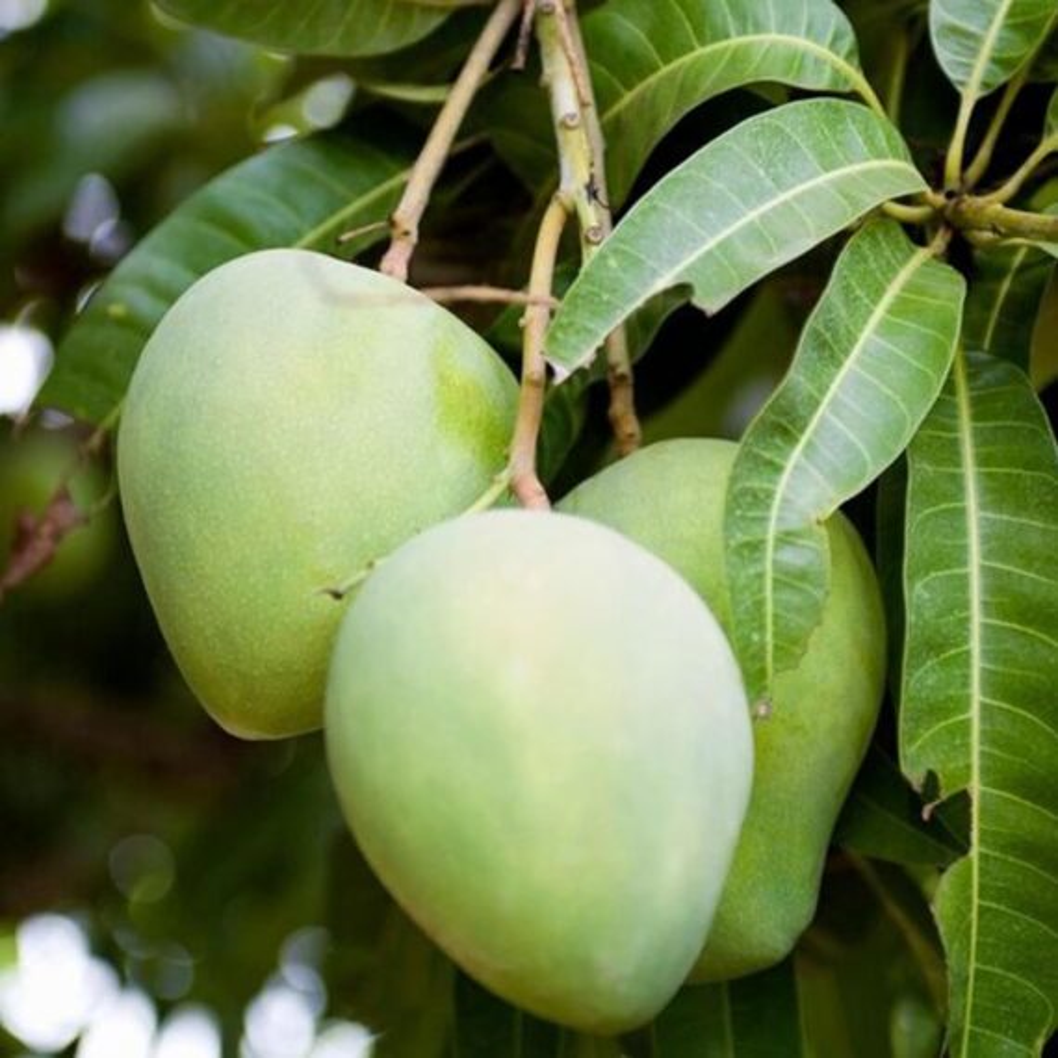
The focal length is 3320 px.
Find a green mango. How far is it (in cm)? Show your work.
Pixel: (800, 696)
Edge pixels: (700, 440), (808, 923)
Apparent span = √((808 − 700)² + (923 − 440)²) = 495 px
Physical span ≈ 11.3 cm
Depth = focal length × physical span / apparent span = 3320 × 11.3 / 495 = 75.8 cm
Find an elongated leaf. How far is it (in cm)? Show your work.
Pixel: (832, 437)
Edge pixels: (747, 685), (910, 244)
Apparent span = √((910 − 747)² + (685 − 244)²) = 470 px
Physical span ≈ 10.7 cm
Depth = focal length × physical span / apparent span = 3320 × 10.7 / 470 = 75.6 cm
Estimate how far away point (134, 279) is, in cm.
94.3
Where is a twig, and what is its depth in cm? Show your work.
Pixel: (535, 362)
Edge pixels: (524, 503), (557, 195)
Apparent span = √((557 − 524)² + (503 − 195)²) = 310 px
Physical span ≈ 6.9 cm
Depth = focal length × physical span / apparent span = 3320 × 6.9 / 310 = 73.9 cm
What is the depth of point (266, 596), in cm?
72.6
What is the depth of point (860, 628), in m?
0.773
